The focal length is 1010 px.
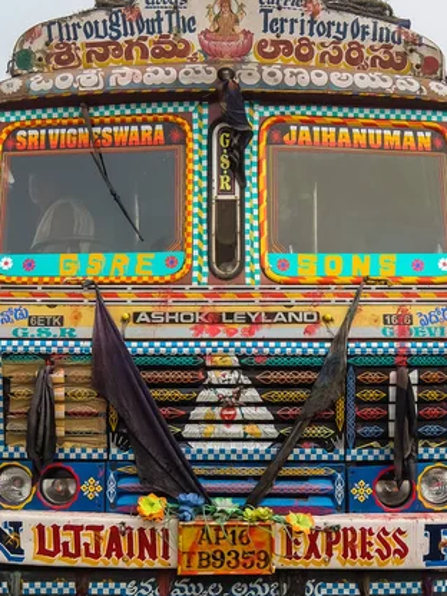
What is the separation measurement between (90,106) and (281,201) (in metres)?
1.06

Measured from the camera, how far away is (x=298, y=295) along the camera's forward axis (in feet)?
15.6

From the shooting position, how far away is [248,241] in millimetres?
4857

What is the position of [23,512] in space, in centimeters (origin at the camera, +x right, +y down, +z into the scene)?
(-92, 99, 464)

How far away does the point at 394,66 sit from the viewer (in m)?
5.08

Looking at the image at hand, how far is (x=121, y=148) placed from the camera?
502 cm

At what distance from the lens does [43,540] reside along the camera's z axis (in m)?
4.59

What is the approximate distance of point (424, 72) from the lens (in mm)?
5128

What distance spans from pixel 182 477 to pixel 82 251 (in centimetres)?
121

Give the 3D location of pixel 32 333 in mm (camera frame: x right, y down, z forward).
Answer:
(-908, 167, 4771)

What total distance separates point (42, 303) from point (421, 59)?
2269mm

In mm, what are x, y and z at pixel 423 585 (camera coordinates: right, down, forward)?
(927, 1332, 4656)

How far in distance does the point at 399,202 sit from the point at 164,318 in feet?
4.32

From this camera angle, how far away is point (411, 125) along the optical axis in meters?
5.04

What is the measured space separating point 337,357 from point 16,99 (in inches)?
80.1

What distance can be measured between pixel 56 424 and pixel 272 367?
105 cm

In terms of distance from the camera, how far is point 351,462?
15.5 feet

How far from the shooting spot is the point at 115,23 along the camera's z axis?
5095 mm
